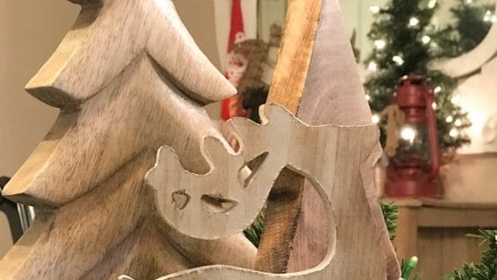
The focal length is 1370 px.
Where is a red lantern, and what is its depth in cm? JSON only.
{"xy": [414, 144], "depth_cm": 287.7}
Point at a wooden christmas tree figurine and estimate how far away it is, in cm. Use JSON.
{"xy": [114, 121], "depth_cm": 85.3}
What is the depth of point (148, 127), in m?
0.867
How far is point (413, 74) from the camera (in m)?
2.942
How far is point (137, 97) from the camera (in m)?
0.860
